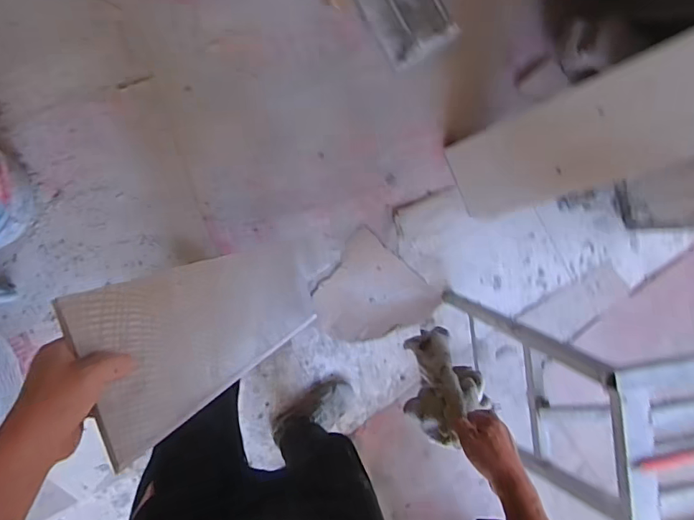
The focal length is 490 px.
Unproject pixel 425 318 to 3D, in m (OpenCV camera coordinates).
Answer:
(0.213, 0.158, 1.345)

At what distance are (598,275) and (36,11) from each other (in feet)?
5.18

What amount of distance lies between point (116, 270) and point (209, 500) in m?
0.76

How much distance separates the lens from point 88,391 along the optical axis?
41.8 centimetres

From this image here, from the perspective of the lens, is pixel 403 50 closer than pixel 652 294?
Yes

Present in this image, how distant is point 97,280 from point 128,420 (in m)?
0.88

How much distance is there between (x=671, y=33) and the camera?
3.300 ft

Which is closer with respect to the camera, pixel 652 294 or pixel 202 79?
pixel 202 79

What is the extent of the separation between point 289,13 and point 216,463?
105.9 cm

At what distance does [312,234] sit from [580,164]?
704mm

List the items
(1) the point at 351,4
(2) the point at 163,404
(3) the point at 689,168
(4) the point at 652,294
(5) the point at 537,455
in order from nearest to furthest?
(2) the point at 163,404, (5) the point at 537,455, (3) the point at 689,168, (1) the point at 351,4, (4) the point at 652,294

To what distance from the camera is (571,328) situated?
1390 millimetres

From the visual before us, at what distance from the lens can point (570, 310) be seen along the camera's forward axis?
4.575 feet

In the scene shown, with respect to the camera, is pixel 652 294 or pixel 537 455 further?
pixel 652 294

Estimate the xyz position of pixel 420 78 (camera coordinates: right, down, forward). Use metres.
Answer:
(0.183, -0.453, 1.228)

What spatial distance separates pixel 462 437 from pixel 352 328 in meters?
0.68

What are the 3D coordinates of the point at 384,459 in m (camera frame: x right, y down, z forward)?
(0.102, 0.545, 1.351)

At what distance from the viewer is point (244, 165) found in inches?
50.35

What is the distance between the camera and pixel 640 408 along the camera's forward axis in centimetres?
74.3

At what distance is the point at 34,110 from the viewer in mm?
1176

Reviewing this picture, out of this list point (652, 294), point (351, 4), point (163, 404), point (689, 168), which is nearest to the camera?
point (163, 404)

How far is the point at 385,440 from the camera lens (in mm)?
1356

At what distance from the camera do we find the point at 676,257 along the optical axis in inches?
55.61
